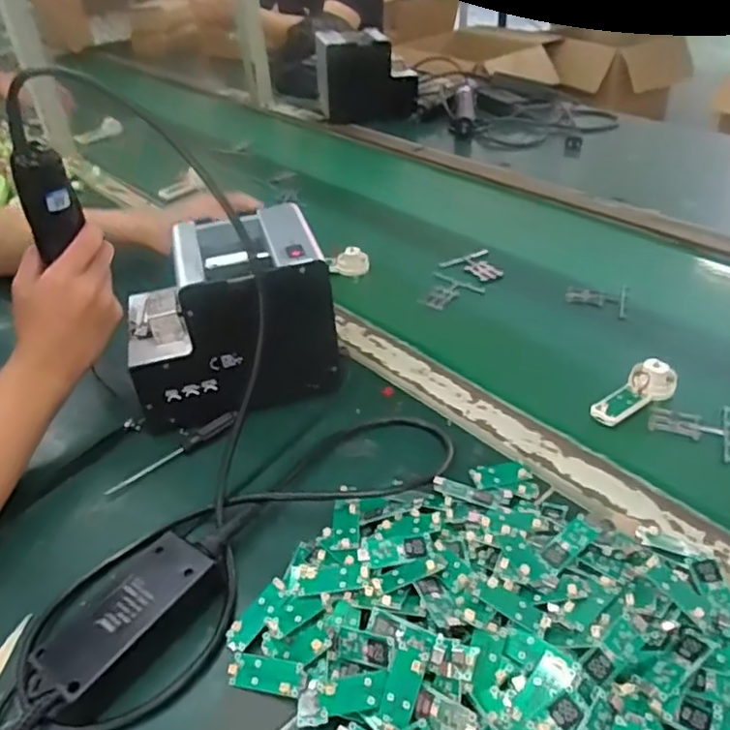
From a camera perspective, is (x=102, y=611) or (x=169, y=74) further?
(x=169, y=74)

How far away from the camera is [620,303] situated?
2.338 feet

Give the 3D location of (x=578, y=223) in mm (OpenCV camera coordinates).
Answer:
(291, -194, 875)

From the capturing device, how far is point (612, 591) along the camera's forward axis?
411 millimetres

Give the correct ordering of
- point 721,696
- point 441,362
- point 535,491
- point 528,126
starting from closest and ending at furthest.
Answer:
point 721,696
point 535,491
point 441,362
point 528,126

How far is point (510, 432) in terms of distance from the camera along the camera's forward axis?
1.822 ft

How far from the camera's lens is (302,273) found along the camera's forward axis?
524 millimetres

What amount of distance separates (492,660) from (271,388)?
291 mm

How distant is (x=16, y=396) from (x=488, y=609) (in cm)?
40.1

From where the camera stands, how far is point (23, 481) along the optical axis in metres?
0.528

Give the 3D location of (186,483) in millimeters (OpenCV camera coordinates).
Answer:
(-152, 101, 545)

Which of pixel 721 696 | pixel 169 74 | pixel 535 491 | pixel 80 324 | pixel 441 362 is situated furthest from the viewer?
pixel 169 74

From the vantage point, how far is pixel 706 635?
38.5 cm

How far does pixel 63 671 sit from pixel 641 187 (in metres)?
1.019

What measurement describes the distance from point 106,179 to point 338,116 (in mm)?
447

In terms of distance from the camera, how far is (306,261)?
0.530m

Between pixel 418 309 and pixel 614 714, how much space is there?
18.29 inches

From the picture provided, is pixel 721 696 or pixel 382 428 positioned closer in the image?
pixel 721 696

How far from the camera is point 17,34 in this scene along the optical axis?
3.382 feet

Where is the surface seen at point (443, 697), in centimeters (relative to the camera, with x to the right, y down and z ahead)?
(4.3, 18.3, 35.2)

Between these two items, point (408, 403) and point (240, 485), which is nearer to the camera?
point (240, 485)

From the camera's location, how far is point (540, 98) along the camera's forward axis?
133.2cm

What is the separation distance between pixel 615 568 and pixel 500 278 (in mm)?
421
